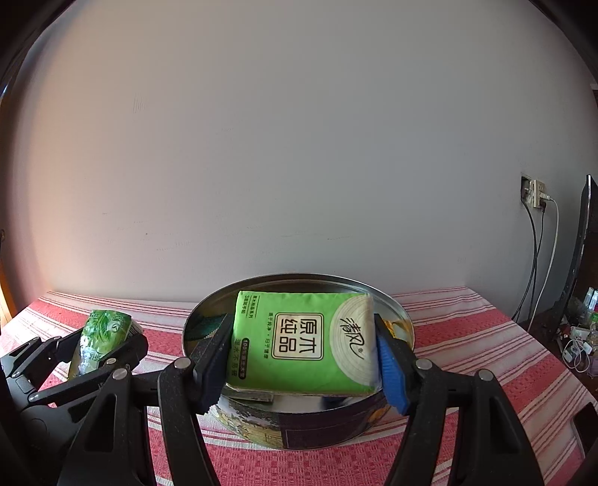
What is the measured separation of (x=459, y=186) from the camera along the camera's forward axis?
1.387 ft

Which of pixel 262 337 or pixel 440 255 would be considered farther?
pixel 440 255

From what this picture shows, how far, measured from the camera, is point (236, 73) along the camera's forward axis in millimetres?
326

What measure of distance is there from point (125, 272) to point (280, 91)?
531 millimetres

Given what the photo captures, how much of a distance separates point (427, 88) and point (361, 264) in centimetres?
42.6

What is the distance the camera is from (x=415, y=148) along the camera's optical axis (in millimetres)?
393

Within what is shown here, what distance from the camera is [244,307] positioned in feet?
0.34

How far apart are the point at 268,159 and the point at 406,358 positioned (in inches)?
15.56

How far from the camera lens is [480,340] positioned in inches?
11.09

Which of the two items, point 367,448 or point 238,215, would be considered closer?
point 367,448

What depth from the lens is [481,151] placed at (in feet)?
1.29

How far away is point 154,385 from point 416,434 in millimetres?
89

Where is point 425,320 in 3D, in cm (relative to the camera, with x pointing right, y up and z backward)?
(22.4, -11.5, -36.1)

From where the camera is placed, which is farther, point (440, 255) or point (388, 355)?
point (440, 255)

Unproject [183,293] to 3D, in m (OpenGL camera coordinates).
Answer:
(-0.265, -0.084, -0.469)

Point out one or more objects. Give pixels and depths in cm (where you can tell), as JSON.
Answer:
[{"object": "pale green tissue pack", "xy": [303, 344], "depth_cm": 9.4}, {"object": "tin", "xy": [299, 434]}, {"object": "glossy pack", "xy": [101, 337]}]

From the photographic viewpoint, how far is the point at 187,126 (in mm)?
358

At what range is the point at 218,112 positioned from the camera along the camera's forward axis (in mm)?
354
